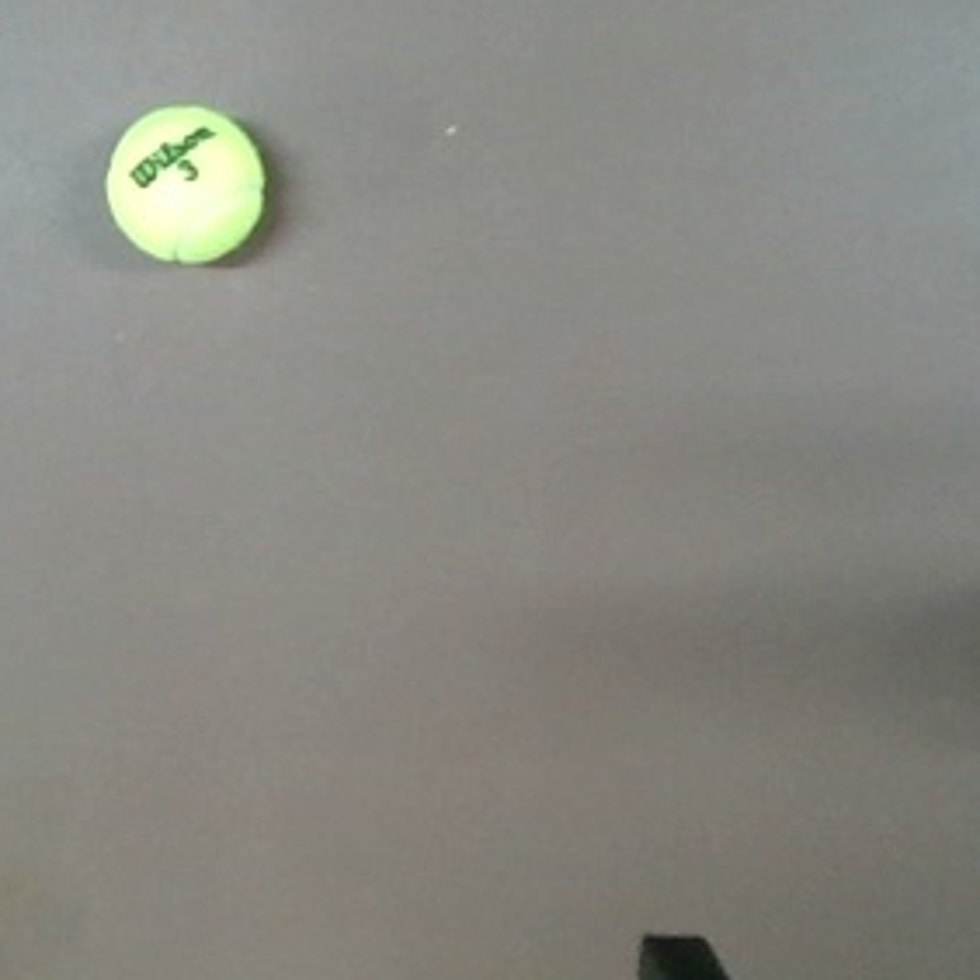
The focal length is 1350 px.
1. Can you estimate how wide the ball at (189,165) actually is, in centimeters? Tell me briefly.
Approximately 6.7 cm.
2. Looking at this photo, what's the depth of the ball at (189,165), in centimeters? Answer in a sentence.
It's 57.4 cm away.
